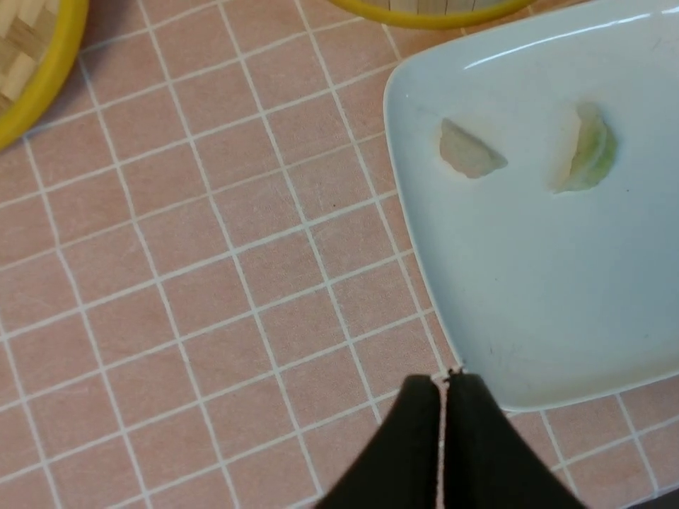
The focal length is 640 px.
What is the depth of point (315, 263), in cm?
39.8
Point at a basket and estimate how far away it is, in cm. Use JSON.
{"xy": [27, 29], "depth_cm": 38.1}
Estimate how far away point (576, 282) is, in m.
0.400
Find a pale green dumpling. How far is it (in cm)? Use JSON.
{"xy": [586, 172], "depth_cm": 40.0}
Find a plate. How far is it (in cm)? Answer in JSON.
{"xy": [605, 285], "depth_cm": 40.1}
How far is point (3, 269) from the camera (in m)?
0.388
